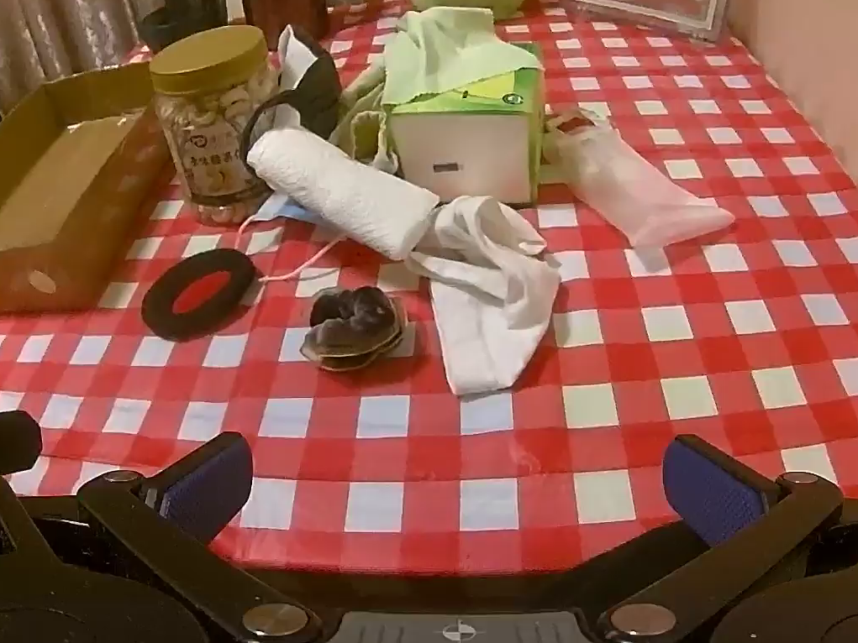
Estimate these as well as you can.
[request] If you cut the photo vertically between the nut jar near <216, 120> and the dark scrunchie near <355, 329>, would the dark scrunchie near <355, 329> be on the right-hand piece?
[reply] yes
[request] Would the nut jar near <216, 120> mostly fit inside a crop of the image's right half?
[reply] no
